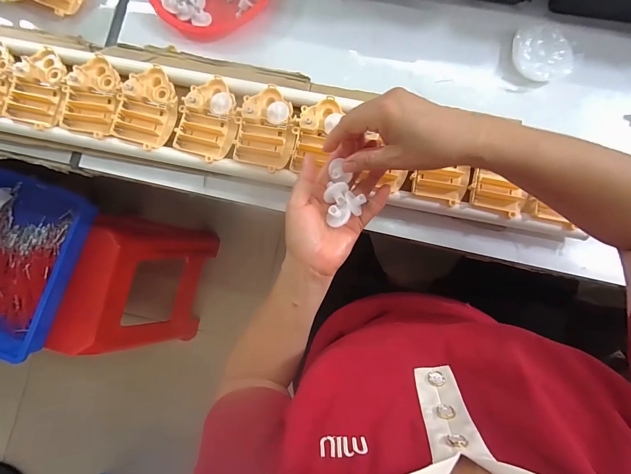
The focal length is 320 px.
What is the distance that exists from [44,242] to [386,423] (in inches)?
33.11

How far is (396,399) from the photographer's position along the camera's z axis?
264mm

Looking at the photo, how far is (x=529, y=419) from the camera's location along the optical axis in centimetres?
21.0

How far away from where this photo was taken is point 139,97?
0.40 meters

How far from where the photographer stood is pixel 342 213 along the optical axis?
32.9cm

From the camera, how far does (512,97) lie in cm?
43.4

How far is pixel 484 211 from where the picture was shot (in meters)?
0.38

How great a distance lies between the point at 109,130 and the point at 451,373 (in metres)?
0.47

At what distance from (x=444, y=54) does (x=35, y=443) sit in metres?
1.89

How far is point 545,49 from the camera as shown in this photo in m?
0.42

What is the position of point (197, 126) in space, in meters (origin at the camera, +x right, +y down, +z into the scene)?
(-0.148, -0.138, 0.398)

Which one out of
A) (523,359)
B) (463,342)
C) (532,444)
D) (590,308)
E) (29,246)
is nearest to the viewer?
(532,444)

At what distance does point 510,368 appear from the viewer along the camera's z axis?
9.60 inches

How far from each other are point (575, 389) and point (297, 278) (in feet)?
0.76

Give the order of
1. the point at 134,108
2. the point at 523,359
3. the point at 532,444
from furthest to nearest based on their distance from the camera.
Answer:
the point at 134,108 > the point at 523,359 > the point at 532,444

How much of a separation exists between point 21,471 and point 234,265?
1157 millimetres

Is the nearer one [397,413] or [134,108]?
[397,413]

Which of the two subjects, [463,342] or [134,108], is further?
[134,108]

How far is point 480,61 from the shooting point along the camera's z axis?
42.9 cm

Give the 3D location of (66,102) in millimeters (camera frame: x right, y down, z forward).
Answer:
(-317, -171, 405)

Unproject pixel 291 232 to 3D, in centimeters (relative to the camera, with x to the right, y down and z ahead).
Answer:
(-2.4, -0.5, 31.7)

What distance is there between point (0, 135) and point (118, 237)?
0.36 meters

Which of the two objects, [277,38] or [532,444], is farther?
[277,38]
